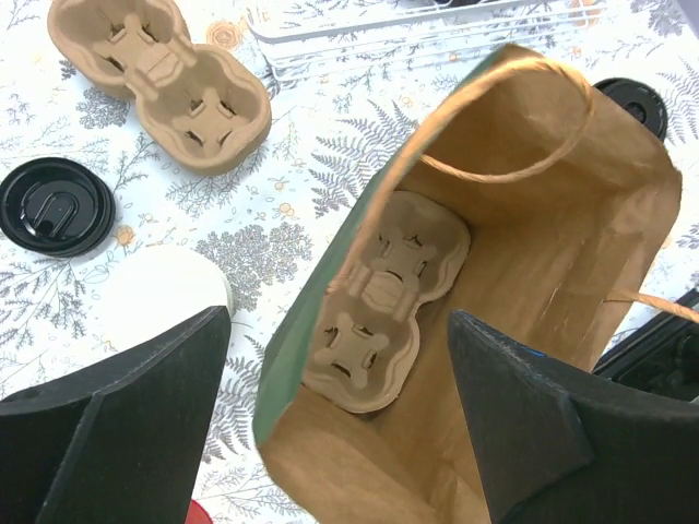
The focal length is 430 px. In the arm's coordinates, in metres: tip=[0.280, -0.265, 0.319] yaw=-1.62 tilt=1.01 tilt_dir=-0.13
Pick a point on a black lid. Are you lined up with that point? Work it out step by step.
Black lid: pixel (57, 207)
Spot straight below the gripper: (302, 320)
Error right in the image: about -0.233 m
Error up in the image: about 0.103 m
Image right, in the arm's axes = (cos(yaw), sin(yaw)) = (cos(-1.62), sin(-1.62)) = (-0.049, -0.999)
Image up, in the arm's axes = (-sin(yaw), cos(yaw)) = (0.999, -0.049)
Move = error right * image right + error up * image up = -0.233 * (-0.049, -0.999) + 0.103 * (0.999, -0.049) = (0.114, 0.228) m
Goal = tip + move = (0.280, -0.265) + (0.114, 0.228) = (0.394, -0.037) m
Distance to move = sqrt(0.114^2 + 0.228^2) = 0.255 m
Lined up (within 0.02 m)? 0.255 >= 0.02, so no
